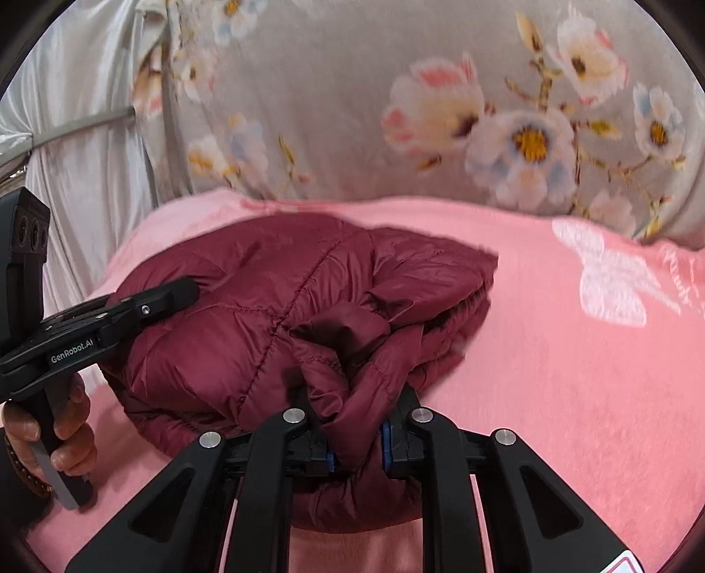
Tell me if the pink blanket at pixel (573, 352) is beyond 8 centimetres from the camera. Answer in JSON. Answer: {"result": true}
From where this photo was taken, how far away is the spot at pixel (391, 354) in centimeters? Roughly is fine. Answer in JSON. Answer: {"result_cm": 9}
Could you estimate how far the spot at pixel (375, 177) is from the camera in centimeters? Roughly is fine. Answer in JSON. Answer: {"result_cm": 49}
camera to the spot at pixel (160, 212) longer than camera to the spot at pixel (533, 280)? Answer in JSON. Answer: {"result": true}
I want the one farther from the camera, the spot at pixel (400, 424) or the spot at pixel (483, 238). Answer in JSON. Answer: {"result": "spot at pixel (483, 238)"}
From the camera, how far is the spot at pixel (388, 388) in centimeters? Roughly is fine. Answer in JSON. Answer: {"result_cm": 8}
Estimate how far the spot at pixel (483, 238) lies from the pink blanket at pixel (573, 352) in the physical scene. Answer in centimeters. Roughly is fine. Answer in JSON. Answer: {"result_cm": 22}
